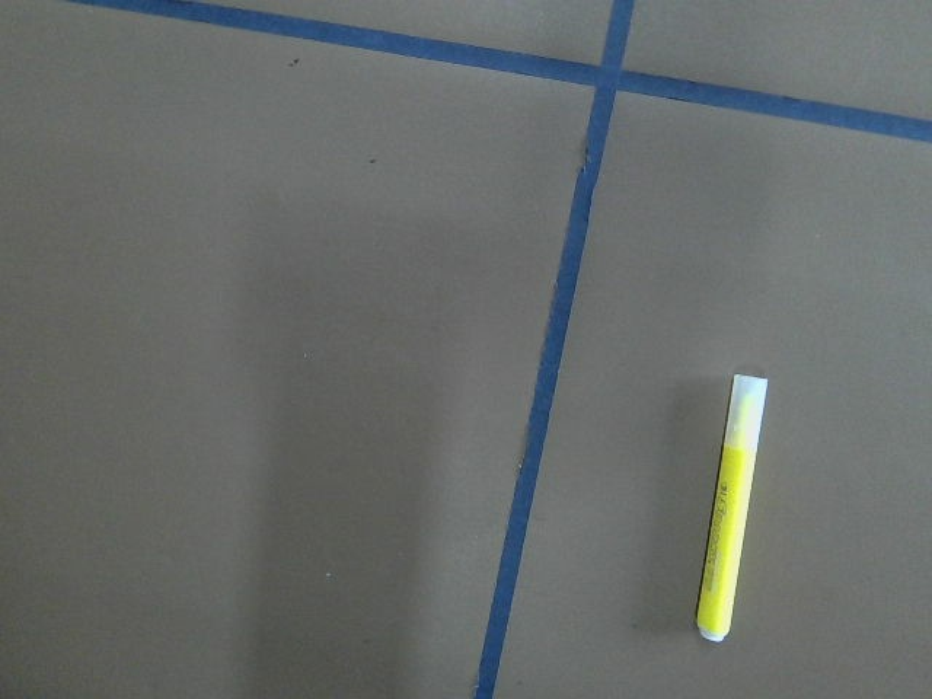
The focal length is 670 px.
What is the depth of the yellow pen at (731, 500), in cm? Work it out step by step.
True span ≈ 13.5 cm
Edge pixels: (710, 640), (750, 375)
Span in pixels = √((750 - 710)² + (640 - 375)²) = 268 px
Depth = focal length · true span / span in pixels = 670 · 13.5 / 268 = 33.8 cm
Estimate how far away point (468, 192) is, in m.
0.343
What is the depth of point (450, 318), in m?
0.347
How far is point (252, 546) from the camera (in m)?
0.361
